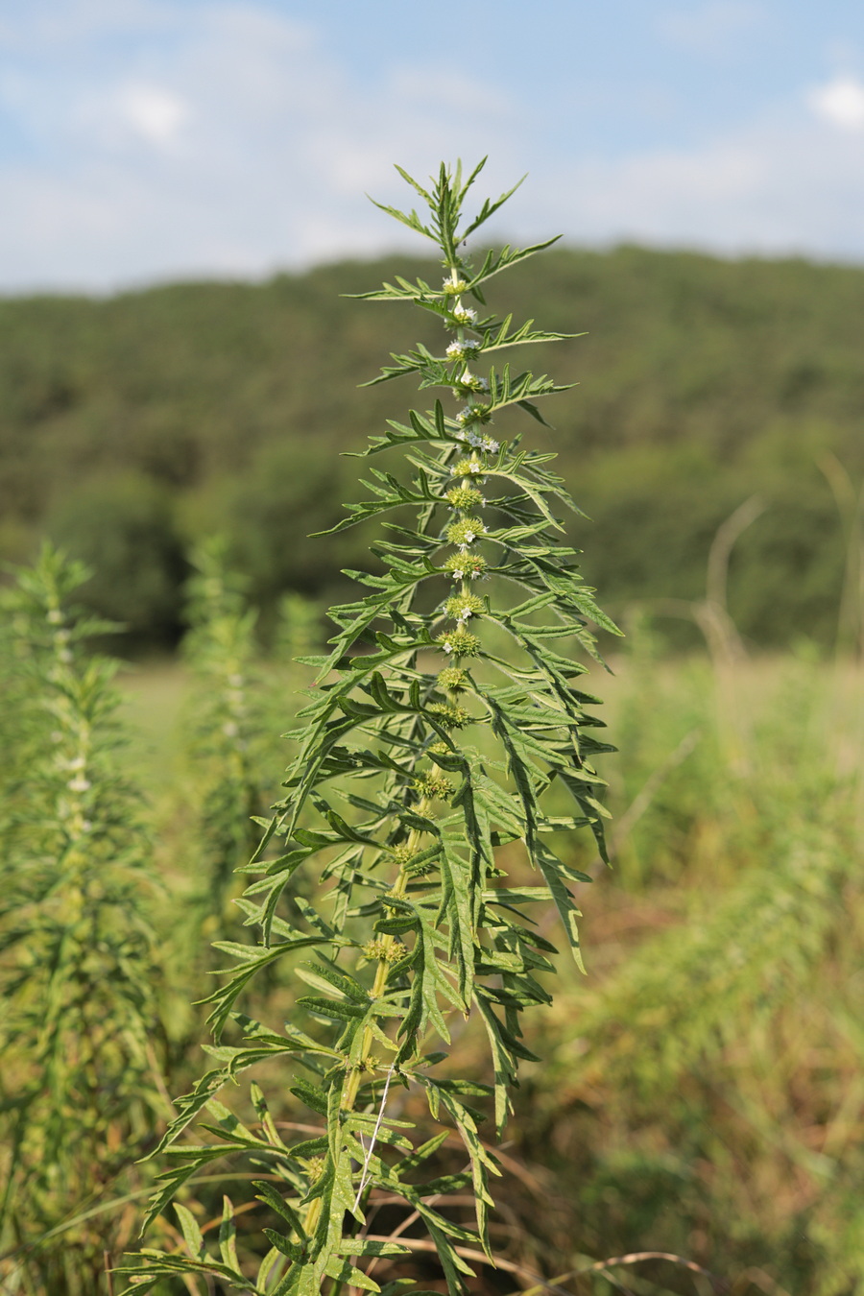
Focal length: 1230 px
How far apart are the spot at pixel (526,980) and the thin white thread on stem at (373,1142) in real space, point to point? Tell me briefly.

~11.1 centimeters

Between the spot at pixel (492,955) and the spot at pixel (353,1024), how far is it? Tell me briefly.

Somewhere around 8.0 centimeters.

i need the depth for the spot at pixel (526,980)
Tell me briefly.

It's 64.4 centimeters away.

Estimate depth: the thin white thread on stem. Tell me briefly.

Close to 62.0 centimeters.

